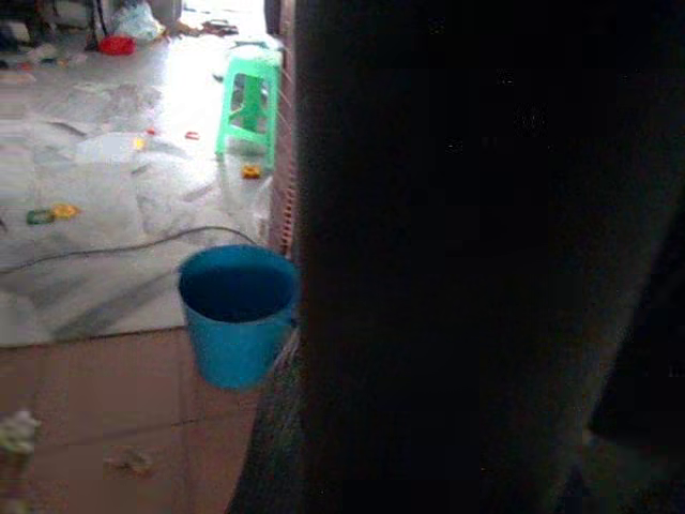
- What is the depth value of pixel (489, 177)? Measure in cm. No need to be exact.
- 6 cm from the camera.
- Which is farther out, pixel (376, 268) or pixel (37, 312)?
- Pixel (37, 312) is farther.
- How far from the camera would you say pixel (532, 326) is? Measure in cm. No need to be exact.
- Maybe 6 cm.
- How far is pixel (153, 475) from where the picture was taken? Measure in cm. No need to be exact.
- Depth: 81 cm.
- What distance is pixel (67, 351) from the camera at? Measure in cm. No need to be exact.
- Depth: 98 cm.
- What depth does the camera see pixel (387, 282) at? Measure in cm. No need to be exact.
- 6 cm.
